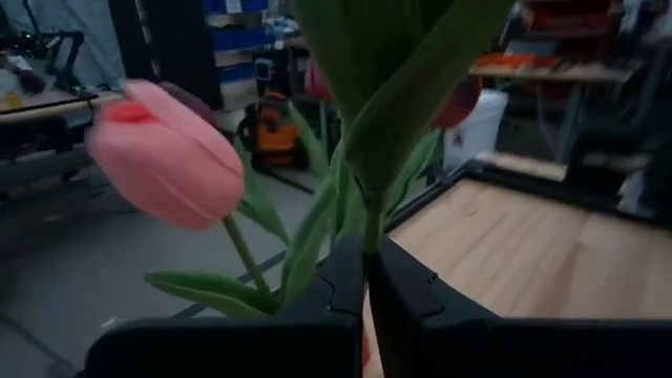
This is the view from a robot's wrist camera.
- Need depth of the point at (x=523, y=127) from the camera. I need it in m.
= 3.24
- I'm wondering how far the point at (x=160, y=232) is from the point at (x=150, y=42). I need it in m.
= 2.67
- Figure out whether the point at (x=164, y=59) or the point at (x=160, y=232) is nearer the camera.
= point at (x=160, y=232)
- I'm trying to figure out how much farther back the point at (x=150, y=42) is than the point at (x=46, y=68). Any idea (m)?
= 1.56
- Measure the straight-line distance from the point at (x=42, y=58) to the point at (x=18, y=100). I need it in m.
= 0.40
